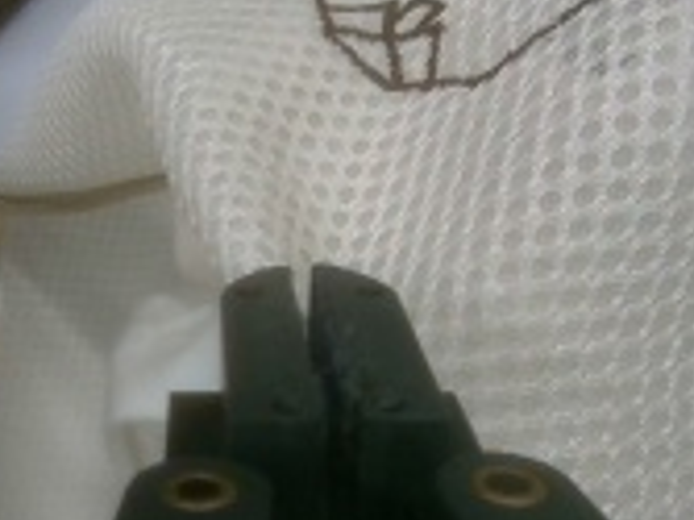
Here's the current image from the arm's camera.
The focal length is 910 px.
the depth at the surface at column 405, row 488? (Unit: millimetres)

77 millimetres

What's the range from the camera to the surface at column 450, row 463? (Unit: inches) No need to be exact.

3 inches

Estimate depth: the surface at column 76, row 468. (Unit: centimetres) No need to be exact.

22 centimetres

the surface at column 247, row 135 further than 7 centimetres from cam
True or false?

true

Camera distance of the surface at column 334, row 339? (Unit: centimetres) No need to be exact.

9 centimetres

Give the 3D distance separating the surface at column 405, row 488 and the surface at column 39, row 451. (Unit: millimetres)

169 millimetres

